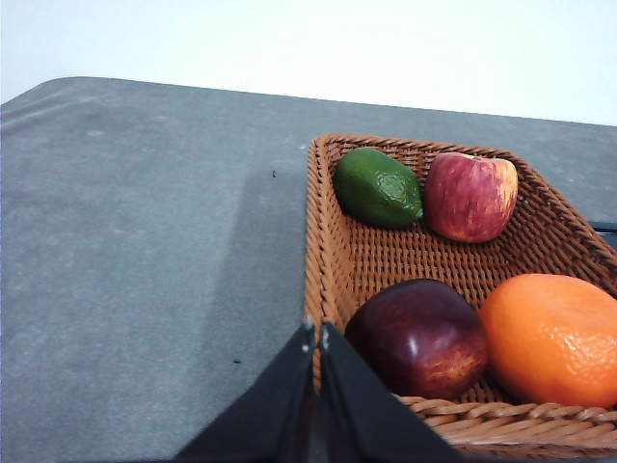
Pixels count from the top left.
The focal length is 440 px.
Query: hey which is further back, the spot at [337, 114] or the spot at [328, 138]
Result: the spot at [337, 114]
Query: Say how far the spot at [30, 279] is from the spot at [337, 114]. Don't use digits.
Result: four hundred seventy-five millimetres
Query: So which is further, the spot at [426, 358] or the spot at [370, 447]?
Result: the spot at [426, 358]
